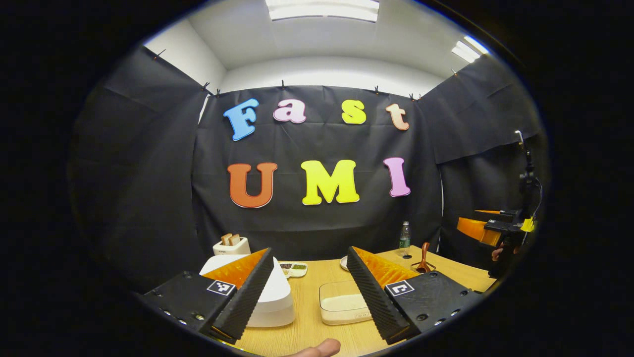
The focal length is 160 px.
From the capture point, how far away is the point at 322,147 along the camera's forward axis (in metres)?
0.935

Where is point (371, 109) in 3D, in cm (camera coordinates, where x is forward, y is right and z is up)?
(99.8, 40.1, 60.3)

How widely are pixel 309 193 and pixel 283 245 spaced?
1.224ft

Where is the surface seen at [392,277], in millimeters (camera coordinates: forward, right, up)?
(79, 51, -73)

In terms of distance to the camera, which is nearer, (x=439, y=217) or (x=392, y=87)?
(x=439, y=217)

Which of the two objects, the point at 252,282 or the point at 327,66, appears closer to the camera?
the point at 252,282

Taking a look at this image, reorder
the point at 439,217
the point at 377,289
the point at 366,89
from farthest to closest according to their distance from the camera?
1. the point at 366,89
2. the point at 439,217
3. the point at 377,289

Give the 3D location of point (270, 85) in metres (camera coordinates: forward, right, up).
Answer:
(1.038, -0.383, 0.903)

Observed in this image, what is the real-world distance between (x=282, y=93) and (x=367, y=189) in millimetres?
961

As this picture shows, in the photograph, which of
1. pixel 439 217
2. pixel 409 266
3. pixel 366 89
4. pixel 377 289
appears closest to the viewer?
pixel 377 289

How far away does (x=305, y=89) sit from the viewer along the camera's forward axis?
98.2 centimetres

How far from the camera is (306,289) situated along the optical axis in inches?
17.79

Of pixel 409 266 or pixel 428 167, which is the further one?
pixel 428 167

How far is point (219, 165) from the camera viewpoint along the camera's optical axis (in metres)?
0.844

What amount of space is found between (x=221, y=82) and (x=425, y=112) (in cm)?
187.2

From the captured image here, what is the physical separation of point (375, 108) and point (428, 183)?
0.716 m

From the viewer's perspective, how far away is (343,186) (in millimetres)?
905

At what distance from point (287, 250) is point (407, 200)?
82.1cm

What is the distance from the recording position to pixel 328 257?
829mm

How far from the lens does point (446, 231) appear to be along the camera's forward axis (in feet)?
2.297

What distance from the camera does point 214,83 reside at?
95.1 cm

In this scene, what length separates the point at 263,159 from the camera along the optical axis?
2.915ft

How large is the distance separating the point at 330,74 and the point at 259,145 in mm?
994
